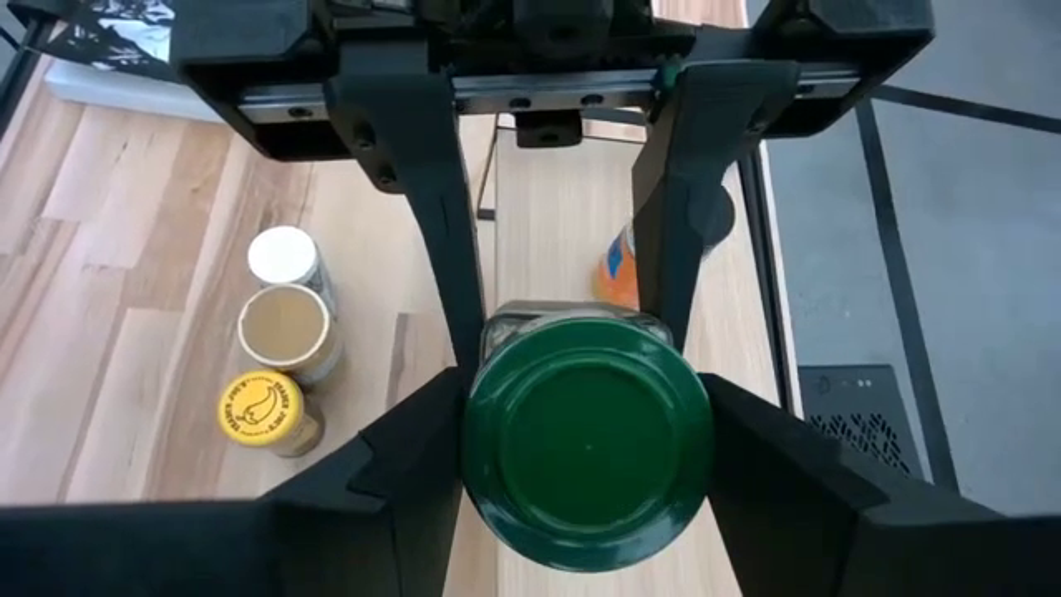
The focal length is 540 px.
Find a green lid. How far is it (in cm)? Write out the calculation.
Pixel: (587, 415)
Edge pixels: (463, 444), (712, 444)
Span in the image = 712 - 463 = 249 px
True span: about 4.3 cm
Depth = focal length * true span / span in the image = 540 * 4.3 / 249 = 9.3 cm
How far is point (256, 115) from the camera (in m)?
0.14
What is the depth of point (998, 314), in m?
1.60
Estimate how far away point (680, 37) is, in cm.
13.4
